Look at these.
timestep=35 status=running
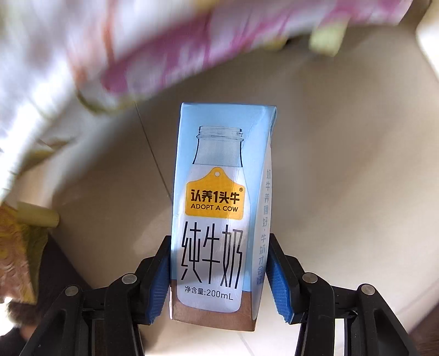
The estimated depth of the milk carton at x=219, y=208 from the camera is 3.6 inches.
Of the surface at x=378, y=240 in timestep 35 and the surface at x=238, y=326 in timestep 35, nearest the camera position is the surface at x=238, y=326 in timestep 35.
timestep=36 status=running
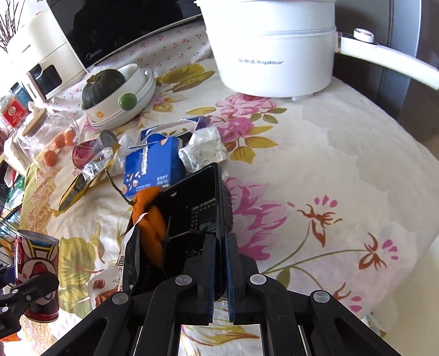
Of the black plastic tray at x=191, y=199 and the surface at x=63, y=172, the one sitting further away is the surface at x=63, y=172.
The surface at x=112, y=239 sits 9.0 inches from the camera.
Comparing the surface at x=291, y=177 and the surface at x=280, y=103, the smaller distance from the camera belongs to the surface at x=291, y=177.
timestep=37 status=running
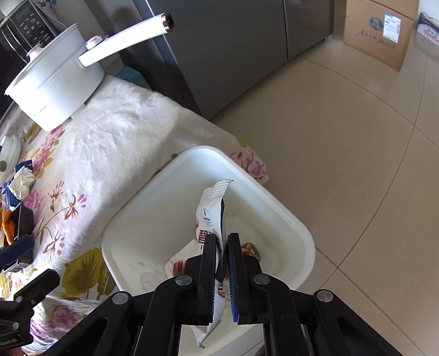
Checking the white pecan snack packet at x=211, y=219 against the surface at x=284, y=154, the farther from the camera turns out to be the surface at x=284, y=154.
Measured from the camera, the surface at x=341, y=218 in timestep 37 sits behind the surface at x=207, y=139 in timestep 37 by 5.6 inches.
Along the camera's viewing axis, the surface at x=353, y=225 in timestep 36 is 6.5 inches out.
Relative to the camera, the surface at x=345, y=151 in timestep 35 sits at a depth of 5.3 inches.
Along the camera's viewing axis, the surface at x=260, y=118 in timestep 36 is 11.1 inches out.
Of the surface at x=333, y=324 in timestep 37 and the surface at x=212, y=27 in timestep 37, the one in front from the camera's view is the surface at x=333, y=324 in timestep 37.
